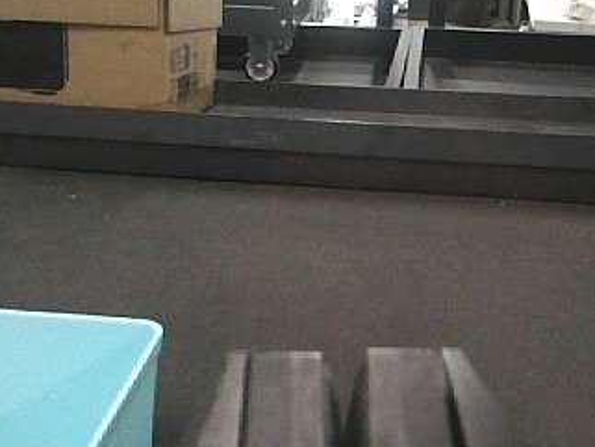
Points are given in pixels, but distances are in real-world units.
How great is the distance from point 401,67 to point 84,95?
0.717m

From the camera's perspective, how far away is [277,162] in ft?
3.232

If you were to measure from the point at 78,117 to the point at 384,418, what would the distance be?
36.76 inches

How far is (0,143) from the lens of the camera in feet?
3.355

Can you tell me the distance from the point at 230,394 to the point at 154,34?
92.8 cm

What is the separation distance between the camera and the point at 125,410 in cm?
49.2

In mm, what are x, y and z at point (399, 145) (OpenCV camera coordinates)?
(106, -81, 950)

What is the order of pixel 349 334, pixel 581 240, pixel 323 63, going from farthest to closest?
pixel 323 63
pixel 581 240
pixel 349 334

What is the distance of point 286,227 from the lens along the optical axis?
0.898m

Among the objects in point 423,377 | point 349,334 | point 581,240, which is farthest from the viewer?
point 581,240

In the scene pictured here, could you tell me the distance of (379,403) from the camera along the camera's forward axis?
0.322 ft

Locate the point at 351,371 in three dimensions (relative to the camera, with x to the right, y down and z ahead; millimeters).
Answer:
(38, 105, 655)

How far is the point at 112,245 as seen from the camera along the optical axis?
859mm

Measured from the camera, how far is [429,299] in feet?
2.519

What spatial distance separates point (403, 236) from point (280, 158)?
0.583 ft

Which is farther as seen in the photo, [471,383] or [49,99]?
[49,99]

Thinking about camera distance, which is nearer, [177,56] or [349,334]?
[349,334]

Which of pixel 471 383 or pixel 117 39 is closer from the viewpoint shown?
pixel 471 383

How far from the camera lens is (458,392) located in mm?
101

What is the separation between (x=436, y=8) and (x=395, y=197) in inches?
42.19

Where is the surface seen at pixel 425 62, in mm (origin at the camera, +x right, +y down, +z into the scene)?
(251, -318, 1781)

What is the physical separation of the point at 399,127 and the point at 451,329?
28.3 centimetres

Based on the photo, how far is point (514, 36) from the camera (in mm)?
1768
